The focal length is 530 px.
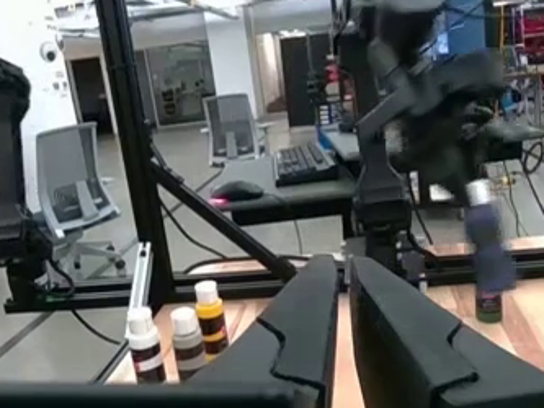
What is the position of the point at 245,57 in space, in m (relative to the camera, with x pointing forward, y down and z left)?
(5.218, -1.437, 0.251)

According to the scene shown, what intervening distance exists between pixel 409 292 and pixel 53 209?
3529 mm

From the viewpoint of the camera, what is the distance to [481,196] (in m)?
0.482

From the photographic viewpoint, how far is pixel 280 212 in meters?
1.218

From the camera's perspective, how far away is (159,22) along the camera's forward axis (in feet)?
16.978

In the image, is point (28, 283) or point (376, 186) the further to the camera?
point (28, 283)

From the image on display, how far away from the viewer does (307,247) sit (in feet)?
4.167

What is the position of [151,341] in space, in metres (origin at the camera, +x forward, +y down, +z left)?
(0.626, 0.159, 0.138)

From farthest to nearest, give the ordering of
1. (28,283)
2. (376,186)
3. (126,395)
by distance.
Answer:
(28,283) > (376,186) > (126,395)

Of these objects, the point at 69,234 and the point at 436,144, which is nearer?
the point at 436,144

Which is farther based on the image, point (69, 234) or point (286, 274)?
point (69, 234)

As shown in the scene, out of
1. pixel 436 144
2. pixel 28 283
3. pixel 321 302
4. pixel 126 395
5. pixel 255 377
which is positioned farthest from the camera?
pixel 28 283

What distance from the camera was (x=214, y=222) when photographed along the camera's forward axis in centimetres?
86.1

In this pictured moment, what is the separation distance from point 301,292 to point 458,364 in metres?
0.030

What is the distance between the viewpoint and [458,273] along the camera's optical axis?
81.8cm

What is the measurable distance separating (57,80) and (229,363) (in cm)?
420.3

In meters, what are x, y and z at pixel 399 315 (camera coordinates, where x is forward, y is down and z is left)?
(0.077, 0.016, -0.019)

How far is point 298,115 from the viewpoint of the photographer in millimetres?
4979

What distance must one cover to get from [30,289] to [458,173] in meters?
0.751

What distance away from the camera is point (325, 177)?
1.332 meters

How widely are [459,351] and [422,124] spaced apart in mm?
454

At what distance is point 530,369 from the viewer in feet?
0.202

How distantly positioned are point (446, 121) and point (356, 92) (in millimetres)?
332
